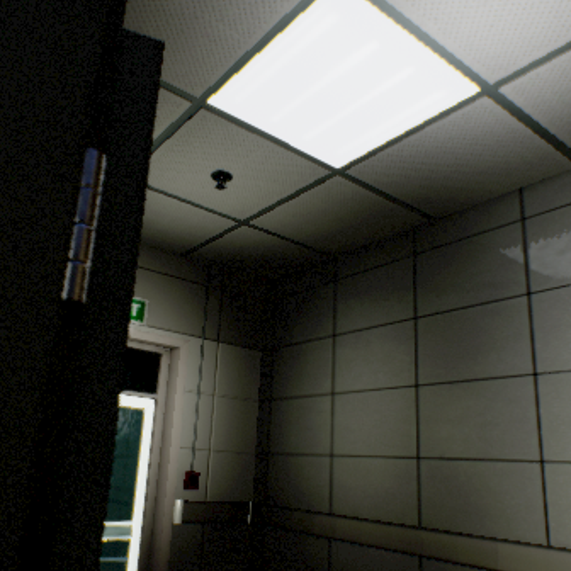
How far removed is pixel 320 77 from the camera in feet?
8.77

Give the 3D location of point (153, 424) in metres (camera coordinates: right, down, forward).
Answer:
(-1.15, 1.20, 4.54)

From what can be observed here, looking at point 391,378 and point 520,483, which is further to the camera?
point 391,378

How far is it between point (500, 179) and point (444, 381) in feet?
4.35

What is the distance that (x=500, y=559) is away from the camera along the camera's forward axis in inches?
120

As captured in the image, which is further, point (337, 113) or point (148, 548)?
point (148, 548)

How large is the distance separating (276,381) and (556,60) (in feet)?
11.0

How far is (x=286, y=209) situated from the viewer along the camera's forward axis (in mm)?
3974

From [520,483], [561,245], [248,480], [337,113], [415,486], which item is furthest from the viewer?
[248,480]

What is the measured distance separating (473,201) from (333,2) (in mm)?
1927

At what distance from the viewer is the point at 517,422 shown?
322 cm

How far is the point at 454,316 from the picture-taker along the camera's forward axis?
12.3 ft

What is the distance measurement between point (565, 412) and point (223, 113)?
2459mm

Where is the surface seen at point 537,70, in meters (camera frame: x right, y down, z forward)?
(1.12, -0.96, 2.61)

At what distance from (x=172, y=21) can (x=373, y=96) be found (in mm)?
1025

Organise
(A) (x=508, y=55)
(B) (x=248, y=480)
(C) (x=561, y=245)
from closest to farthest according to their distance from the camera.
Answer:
(A) (x=508, y=55) < (C) (x=561, y=245) < (B) (x=248, y=480)

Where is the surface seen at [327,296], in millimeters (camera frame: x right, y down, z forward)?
(343, 110, 4761)

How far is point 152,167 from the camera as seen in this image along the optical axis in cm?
347

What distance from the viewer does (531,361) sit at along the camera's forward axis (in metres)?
3.26

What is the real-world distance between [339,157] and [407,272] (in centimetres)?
122

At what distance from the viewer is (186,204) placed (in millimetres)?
3945

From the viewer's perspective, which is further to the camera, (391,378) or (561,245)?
(391,378)

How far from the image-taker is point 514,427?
3230 mm
